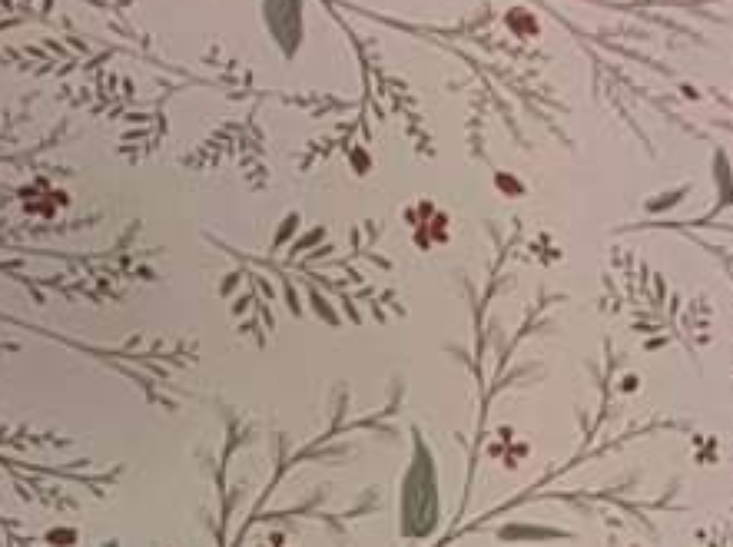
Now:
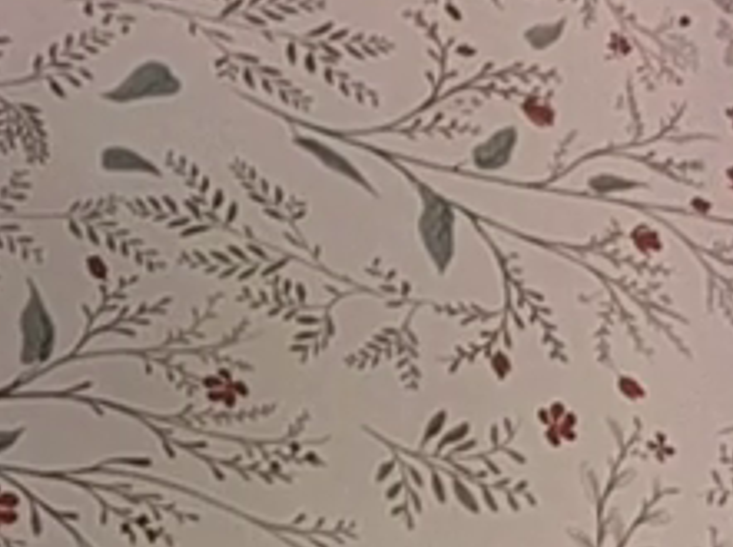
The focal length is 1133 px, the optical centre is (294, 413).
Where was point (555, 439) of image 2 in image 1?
[424, 241]
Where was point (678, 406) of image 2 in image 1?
[563, 203]
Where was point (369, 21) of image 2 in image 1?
out of view
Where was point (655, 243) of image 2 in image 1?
[531, 27]
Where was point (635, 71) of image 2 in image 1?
out of view
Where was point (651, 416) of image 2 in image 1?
[533, 215]
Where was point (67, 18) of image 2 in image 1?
out of view
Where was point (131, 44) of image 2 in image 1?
out of view
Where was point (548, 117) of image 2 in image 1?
out of view
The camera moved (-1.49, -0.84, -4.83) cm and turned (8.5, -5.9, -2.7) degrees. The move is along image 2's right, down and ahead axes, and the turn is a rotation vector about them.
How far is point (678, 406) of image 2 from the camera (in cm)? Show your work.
Match in image 1: (563, 203)
Lens distortion: too large to triangulate
Depth by eye ≈ 43.9 cm
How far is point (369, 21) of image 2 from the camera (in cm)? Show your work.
Match in image 1: out of view, so can't triangulate
Depth by eye ≈ 47.8 cm
